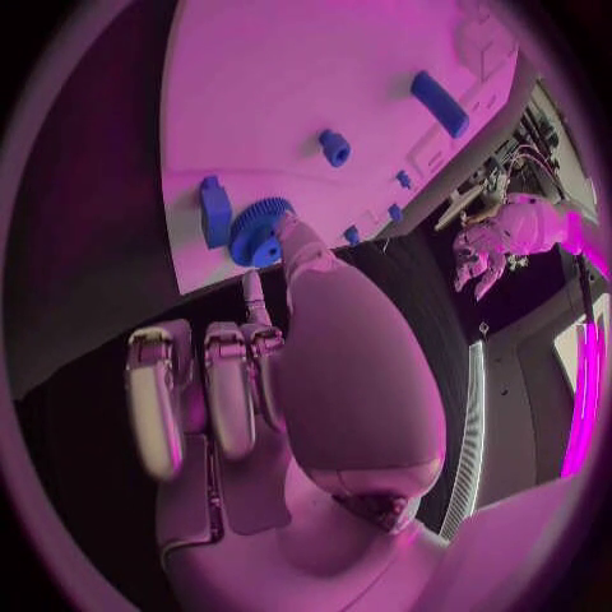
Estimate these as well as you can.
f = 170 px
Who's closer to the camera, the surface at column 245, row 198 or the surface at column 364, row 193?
the surface at column 245, row 198
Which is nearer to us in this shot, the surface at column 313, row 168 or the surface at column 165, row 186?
the surface at column 165, row 186
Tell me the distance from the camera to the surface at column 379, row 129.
about 3 in
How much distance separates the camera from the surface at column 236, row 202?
about 4 in
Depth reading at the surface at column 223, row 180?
about 3 in
